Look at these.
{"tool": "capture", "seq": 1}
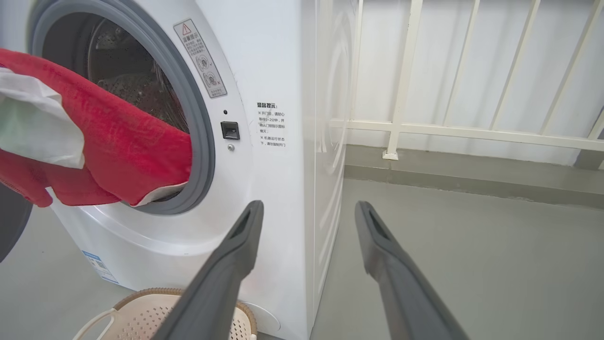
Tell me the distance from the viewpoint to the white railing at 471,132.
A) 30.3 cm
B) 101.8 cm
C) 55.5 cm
B
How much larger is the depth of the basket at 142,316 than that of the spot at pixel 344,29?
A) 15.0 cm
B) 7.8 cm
B
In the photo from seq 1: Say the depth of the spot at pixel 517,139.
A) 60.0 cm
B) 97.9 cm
B
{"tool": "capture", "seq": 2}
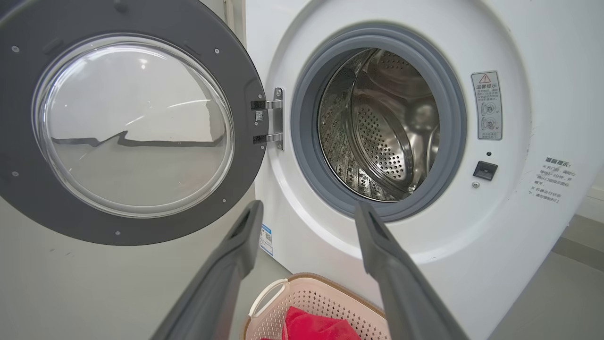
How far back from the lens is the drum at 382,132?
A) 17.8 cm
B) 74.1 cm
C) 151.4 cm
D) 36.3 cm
B
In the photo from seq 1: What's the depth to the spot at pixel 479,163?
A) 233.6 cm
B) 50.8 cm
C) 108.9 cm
C
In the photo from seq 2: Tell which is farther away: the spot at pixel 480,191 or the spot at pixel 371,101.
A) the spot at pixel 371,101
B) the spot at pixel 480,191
A
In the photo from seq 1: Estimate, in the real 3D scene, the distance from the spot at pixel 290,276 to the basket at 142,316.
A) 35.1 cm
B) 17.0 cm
A
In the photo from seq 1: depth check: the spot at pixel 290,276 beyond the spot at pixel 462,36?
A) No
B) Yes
A
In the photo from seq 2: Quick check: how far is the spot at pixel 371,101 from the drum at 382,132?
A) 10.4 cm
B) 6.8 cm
A
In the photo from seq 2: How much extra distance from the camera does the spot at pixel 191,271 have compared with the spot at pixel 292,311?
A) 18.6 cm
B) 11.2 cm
A
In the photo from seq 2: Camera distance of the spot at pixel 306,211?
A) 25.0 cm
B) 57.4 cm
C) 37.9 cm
B
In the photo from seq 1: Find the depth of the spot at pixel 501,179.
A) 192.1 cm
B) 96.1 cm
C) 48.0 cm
B
